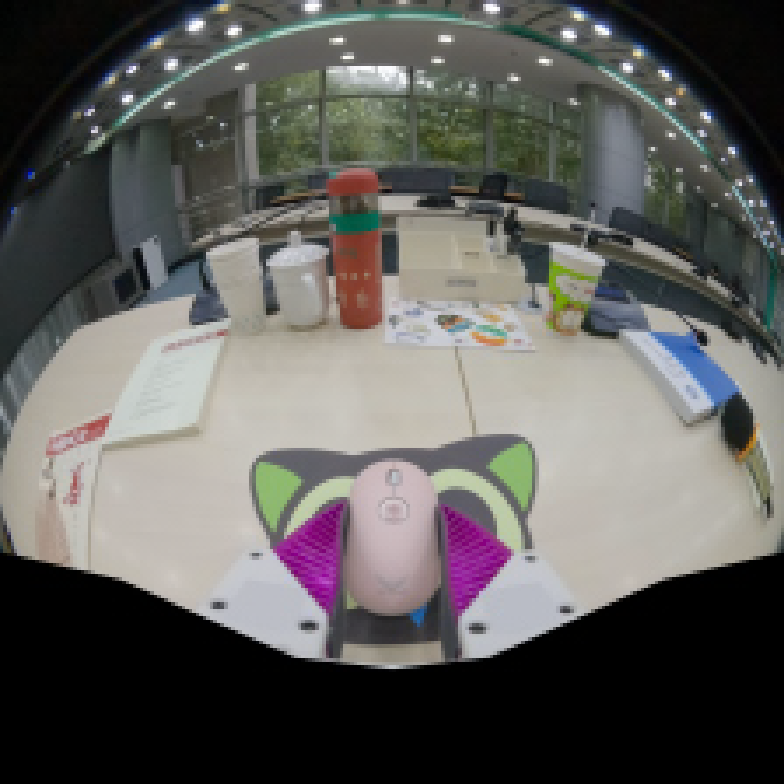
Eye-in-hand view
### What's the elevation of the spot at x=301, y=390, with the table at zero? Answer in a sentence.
Its height is 0.000 m.

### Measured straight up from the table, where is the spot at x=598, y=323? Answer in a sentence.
It's 0.020 m up.

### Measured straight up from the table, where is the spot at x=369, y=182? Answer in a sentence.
Its height is 0.204 m.

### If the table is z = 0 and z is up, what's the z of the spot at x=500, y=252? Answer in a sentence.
It's 0.077 m up.

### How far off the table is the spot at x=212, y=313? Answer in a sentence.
It's 0.015 m up.

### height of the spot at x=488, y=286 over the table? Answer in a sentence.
It's 0.030 m up.

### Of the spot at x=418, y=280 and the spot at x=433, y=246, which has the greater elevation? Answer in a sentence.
It's the spot at x=433, y=246.

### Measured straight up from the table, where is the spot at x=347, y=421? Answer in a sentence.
Its height is 0.000 m.

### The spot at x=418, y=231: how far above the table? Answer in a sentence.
It's 0.097 m up.

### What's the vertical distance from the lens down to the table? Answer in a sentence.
The camera is at 0.221 m.

